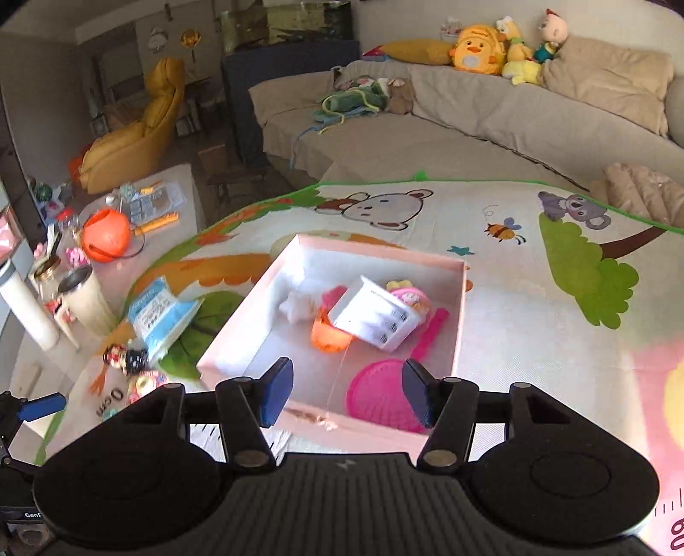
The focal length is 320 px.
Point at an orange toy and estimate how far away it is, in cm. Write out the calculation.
Location: (329, 336)
Endpoints: (313, 322), (342, 350)
Span in pixels = √((342 − 313)² + (350 − 322)²) = 40 px
Physical span ≈ 3.9 cm
Distance from the camera = focal length × physical span / span in pixels = 320 × 3.9 / 40 = 31.2 cm
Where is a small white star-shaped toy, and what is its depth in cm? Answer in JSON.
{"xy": [297, 308], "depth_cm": 34.2}
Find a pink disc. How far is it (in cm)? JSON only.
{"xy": [378, 396], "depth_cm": 27.1}
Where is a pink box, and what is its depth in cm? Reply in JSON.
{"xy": [458, 325], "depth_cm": 24.9}
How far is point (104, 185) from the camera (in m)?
1.447
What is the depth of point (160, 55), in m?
3.467
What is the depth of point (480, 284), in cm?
39.1
